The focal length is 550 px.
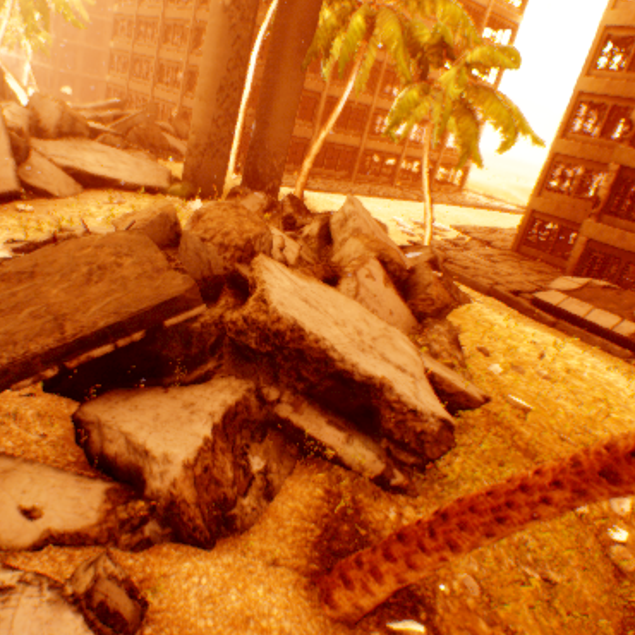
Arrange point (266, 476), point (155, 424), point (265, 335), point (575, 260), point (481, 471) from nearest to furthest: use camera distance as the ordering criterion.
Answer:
point (155, 424) → point (266, 476) → point (265, 335) → point (481, 471) → point (575, 260)

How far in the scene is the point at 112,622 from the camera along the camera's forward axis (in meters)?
4.12

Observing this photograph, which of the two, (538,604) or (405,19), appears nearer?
(538,604)

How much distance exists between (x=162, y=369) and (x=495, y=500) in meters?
4.79

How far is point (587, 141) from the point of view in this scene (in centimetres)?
2865

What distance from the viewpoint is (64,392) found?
6.98 metres

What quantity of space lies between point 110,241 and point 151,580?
435cm

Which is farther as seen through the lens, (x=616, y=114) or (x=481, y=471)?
(x=616, y=114)

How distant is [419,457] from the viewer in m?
6.96

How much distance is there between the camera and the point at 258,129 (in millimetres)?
21943

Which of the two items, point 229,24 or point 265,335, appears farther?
point 229,24

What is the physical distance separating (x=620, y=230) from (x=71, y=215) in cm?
2054

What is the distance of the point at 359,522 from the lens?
20.5 ft

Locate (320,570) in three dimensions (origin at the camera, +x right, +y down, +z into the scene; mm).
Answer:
(-14, 2440, 5413)

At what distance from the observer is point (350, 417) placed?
7166mm

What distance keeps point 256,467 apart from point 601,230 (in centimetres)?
2169

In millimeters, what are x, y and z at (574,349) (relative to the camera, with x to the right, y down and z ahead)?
(6890, 847, 16029)

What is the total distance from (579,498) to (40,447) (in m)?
5.29

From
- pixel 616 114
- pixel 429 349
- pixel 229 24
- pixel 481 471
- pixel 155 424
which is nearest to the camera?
pixel 155 424

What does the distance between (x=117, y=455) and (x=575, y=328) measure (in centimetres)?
1763

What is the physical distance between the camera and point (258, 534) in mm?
5710

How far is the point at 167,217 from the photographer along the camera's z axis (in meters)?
10.4

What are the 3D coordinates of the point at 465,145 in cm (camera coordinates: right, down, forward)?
(531, -638, 2085)
